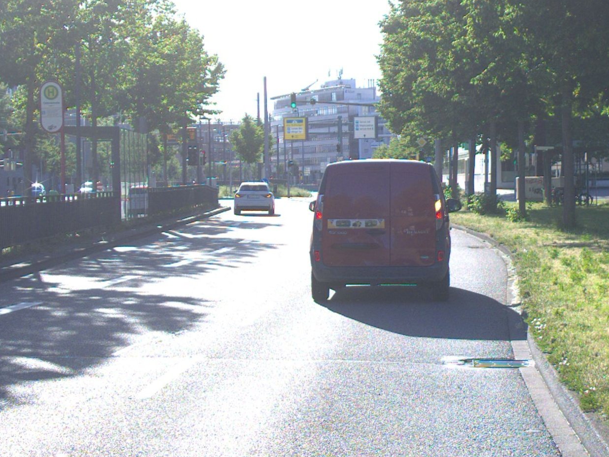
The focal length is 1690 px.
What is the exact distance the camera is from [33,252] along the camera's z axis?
2991cm

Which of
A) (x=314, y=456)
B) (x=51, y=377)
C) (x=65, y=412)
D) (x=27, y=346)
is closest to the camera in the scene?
(x=314, y=456)

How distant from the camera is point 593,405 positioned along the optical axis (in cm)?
1078

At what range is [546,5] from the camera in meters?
32.3

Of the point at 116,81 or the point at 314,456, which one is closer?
the point at 314,456

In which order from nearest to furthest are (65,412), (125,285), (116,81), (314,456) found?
(314,456) → (65,412) → (125,285) → (116,81)

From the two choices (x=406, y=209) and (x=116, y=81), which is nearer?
(x=406, y=209)

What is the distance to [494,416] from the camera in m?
11.6

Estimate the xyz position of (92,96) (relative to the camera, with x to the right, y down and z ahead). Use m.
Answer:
(-5.46, -3.37, 43.74)

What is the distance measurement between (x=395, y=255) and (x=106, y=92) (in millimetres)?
25447

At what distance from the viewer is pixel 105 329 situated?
692 inches

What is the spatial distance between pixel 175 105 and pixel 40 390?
41299mm

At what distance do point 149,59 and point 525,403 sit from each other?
106 feet

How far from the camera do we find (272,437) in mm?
10446

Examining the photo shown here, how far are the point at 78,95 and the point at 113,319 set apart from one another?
20675 mm

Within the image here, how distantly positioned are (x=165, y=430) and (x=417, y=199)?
32.7 ft

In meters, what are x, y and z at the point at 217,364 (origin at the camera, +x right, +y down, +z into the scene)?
(-0.75, 1.17, 14.63)

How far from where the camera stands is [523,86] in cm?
4555

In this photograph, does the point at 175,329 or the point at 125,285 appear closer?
the point at 175,329

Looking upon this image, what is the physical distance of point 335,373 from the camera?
1389 centimetres

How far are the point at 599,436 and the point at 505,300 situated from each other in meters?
12.1

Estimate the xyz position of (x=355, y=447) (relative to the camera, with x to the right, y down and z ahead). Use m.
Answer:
(0.31, 1.30, 10.13)

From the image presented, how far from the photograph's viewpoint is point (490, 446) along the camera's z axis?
10.3 metres
